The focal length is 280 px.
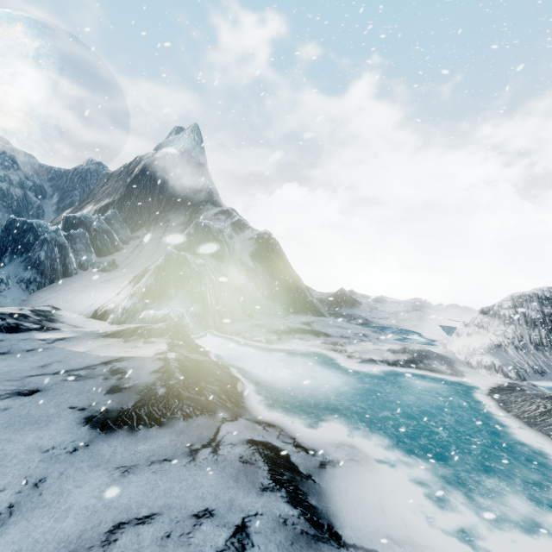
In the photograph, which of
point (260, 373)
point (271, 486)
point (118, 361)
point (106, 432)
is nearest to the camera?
point (271, 486)

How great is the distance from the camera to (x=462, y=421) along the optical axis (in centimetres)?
938

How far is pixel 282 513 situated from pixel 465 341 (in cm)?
1907

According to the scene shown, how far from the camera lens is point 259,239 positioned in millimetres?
35969

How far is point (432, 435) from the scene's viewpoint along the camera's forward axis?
8.30m

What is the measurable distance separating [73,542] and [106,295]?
2156cm

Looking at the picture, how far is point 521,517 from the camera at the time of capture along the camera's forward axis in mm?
5395

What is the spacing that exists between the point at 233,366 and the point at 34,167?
87.2 m

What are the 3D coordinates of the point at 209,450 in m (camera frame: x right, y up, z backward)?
(-1.41, -3.68, -5.82)

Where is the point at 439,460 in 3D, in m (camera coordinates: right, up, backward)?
(4.18, -4.71, -7.06)

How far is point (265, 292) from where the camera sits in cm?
3030

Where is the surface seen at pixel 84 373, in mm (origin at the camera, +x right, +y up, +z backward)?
(-5992, -3029, -8617)

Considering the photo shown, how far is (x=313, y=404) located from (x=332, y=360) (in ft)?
18.4

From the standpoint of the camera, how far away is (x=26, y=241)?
80.2 feet

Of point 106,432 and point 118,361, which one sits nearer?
point 106,432

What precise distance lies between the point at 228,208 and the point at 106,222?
54.6ft

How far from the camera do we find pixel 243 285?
28625 mm

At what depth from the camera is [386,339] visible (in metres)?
22.7

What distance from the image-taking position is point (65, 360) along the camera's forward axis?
10.5 meters

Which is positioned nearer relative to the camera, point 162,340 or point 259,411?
point 259,411

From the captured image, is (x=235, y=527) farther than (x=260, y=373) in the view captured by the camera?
No

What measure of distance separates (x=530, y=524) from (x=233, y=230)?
36.7m

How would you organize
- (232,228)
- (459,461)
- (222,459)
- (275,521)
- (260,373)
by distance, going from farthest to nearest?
(232,228) > (260,373) > (459,461) > (222,459) > (275,521)
